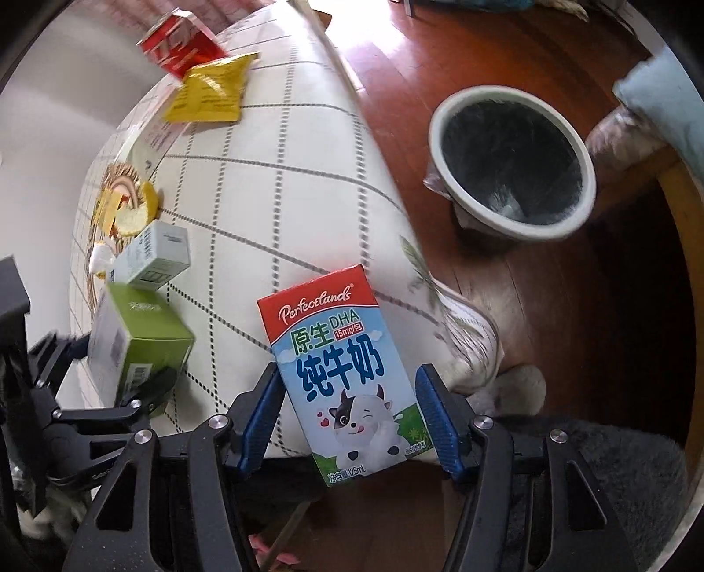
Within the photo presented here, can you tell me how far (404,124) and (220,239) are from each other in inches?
24.05

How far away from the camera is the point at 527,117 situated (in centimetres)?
28.5

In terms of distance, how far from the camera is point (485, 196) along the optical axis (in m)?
0.47

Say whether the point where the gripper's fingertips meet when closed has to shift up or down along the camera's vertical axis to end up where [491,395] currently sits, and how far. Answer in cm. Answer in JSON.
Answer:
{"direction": "down", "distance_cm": 14.3}

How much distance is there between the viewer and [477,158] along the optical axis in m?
0.40

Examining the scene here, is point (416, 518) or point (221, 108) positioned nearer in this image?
point (221, 108)

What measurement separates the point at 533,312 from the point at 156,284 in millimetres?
616

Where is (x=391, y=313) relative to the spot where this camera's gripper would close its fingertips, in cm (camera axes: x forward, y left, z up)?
(0.6, -2.0, 2.9)

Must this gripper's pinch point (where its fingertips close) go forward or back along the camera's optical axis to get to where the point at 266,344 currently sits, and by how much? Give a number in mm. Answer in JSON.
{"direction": "forward", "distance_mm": 26}

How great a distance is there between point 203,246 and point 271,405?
0.458 feet

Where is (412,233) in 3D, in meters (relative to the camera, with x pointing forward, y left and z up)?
(0.141, -0.034, 0.035)

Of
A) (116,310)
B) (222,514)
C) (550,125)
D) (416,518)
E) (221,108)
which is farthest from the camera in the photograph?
(416,518)

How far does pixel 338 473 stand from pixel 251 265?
128 millimetres

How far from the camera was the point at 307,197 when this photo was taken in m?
0.15

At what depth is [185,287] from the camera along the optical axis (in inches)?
7.08

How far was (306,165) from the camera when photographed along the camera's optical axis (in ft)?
0.51

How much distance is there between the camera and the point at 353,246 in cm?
14.3

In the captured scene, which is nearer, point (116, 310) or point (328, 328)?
point (328, 328)

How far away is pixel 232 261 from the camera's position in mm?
166

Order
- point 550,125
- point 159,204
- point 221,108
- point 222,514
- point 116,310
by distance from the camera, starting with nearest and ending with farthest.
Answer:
point 222,514, point 116,310, point 221,108, point 159,204, point 550,125

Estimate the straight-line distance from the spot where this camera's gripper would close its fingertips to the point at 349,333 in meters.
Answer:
0.04

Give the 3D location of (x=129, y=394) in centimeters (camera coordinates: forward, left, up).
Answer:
(12.5, 14.5, -6.2)

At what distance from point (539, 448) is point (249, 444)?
89 mm

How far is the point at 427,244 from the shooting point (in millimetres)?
548

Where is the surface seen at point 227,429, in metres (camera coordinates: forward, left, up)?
(0.069, 0.037, -0.039)

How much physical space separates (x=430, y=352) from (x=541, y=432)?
24.9 cm

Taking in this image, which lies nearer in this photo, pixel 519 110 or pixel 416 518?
pixel 519 110
